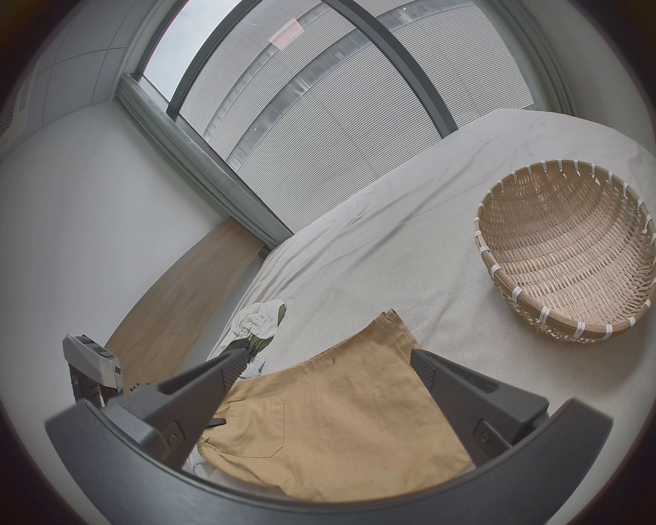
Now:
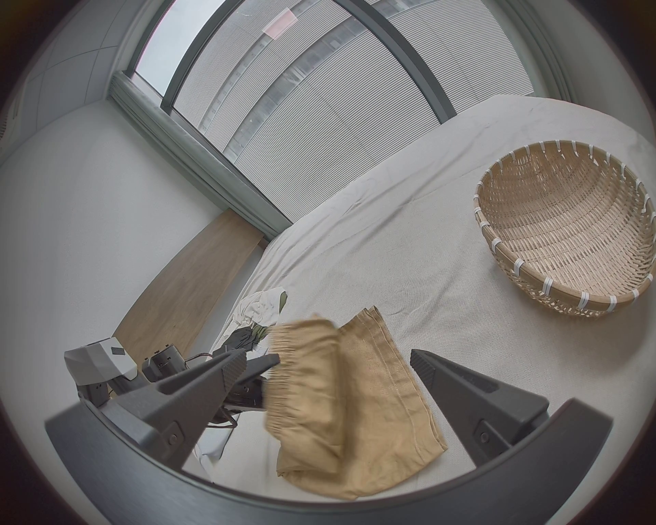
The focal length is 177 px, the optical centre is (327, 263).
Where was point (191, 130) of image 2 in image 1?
[195, 137]
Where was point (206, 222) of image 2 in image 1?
[207, 230]
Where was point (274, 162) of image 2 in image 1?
[277, 173]
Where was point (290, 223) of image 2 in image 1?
[291, 233]
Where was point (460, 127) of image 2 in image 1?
[461, 142]
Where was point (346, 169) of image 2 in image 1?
[348, 181]
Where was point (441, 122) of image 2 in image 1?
[442, 136]
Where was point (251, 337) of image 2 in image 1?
[249, 349]
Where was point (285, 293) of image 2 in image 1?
[284, 306]
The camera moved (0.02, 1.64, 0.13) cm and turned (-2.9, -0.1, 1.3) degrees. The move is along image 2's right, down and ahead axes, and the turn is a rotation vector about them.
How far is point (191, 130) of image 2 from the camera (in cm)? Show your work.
Same point in image 1: (195, 137)
Lens distortion: too large to triangulate
Depth by eye ≈ 99.3 cm
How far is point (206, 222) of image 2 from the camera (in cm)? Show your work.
Same point in image 1: (207, 230)
Lens distortion: too large to triangulate
Depth by eye ≈ 121.8 cm
